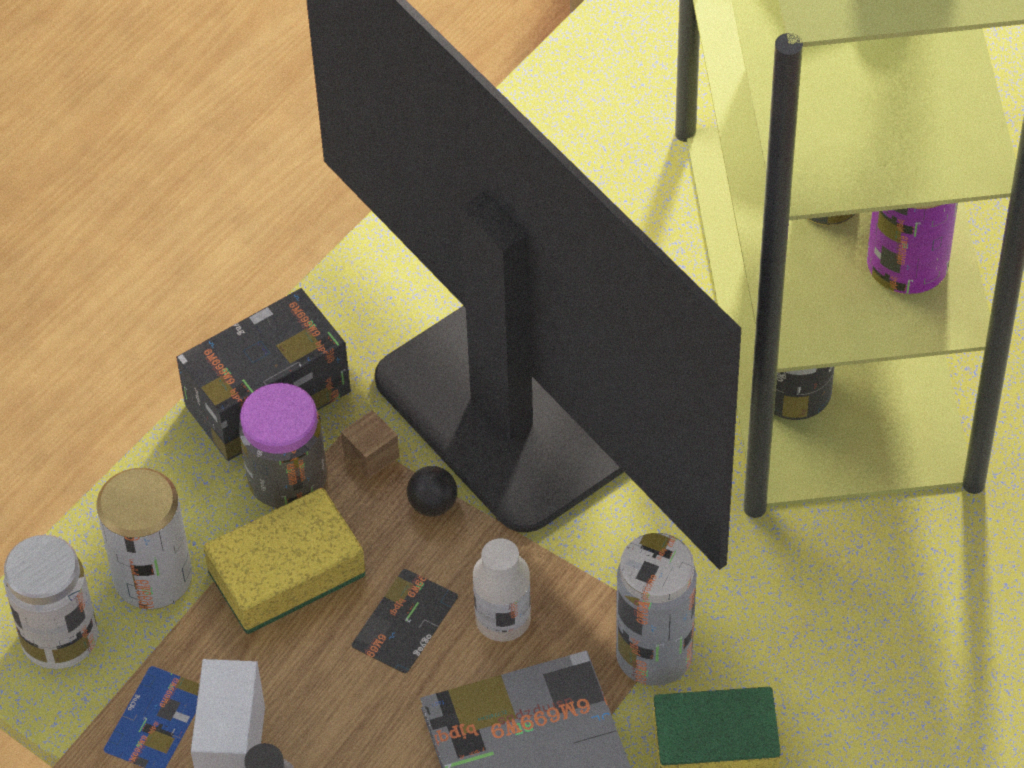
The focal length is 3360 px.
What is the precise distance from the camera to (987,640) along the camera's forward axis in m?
2.748

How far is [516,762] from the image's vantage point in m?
2.674

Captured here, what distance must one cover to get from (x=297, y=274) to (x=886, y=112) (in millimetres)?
1441

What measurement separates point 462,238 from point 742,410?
0.331 m

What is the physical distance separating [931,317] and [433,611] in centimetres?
47.6

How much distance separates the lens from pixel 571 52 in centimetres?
310.9

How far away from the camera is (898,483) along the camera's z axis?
283.0 cm

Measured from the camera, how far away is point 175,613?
277.9 centimetres

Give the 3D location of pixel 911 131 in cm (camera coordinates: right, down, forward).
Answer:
(30.2, -19.1, 253.4)

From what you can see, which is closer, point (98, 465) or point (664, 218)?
point (664, 218)

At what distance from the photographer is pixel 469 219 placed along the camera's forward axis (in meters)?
2.654

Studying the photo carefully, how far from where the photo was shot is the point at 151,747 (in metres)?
2.706

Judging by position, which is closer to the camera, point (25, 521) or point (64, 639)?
point (64, 639)

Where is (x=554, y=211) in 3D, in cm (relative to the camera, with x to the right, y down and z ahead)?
(3.3, -13.2, 257.4)

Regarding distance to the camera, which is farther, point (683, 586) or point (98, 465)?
point (98, 465)

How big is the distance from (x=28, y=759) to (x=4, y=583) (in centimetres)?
88.5

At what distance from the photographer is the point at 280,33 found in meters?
4.087

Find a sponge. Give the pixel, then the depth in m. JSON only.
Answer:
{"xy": [717, 729], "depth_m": 2.672}

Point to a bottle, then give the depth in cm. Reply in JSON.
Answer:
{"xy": [501, 591], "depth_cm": 269.5}
